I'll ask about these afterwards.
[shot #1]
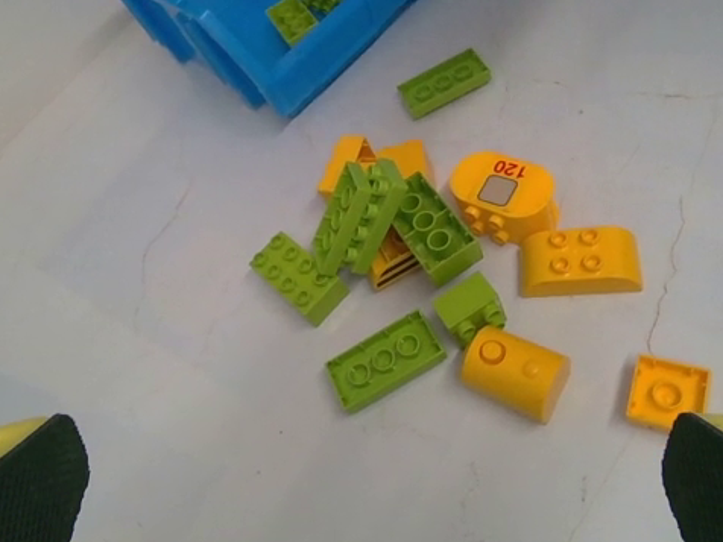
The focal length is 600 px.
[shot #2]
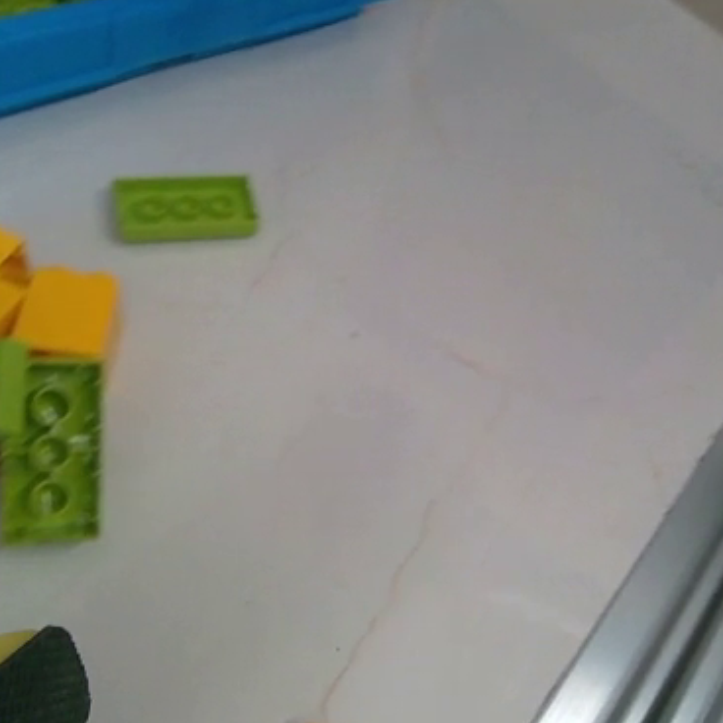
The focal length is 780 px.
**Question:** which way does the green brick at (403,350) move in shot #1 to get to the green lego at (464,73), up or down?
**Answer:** up

